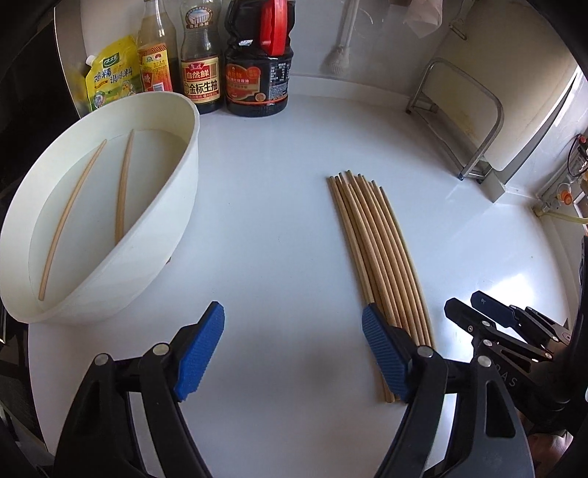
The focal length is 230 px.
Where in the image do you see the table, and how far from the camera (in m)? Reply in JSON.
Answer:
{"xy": [279, 206], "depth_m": 0.223}

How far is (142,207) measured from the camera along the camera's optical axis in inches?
6.94

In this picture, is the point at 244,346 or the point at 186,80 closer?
the point at 244,346

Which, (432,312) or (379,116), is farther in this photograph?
(379,116)

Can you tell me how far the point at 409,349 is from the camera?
0.074 metres

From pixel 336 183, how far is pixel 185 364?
0.229 meters

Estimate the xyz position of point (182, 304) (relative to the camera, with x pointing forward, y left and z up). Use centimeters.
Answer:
(16.5, 9.1, -4.8)

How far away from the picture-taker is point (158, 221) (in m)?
0.122

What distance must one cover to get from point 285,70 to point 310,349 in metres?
0.342

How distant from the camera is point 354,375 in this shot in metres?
0.154

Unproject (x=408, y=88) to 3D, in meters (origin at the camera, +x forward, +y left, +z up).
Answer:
(0.353, -0.250, 0.343)

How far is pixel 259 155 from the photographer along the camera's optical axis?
25.7 cm

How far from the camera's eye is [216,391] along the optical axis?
136 millimetres

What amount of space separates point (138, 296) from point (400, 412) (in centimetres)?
25.0

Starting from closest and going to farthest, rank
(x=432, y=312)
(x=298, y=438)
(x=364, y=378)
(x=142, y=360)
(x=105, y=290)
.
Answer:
1. (x=142, y=360)
2. (x=105, y=290)
3. (x=298, y=438)
4. (x=364, y=378)
5. (x=432, y=312)

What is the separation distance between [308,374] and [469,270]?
0.227 meters

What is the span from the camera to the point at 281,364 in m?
0.154

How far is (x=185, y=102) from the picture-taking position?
0.176 meters
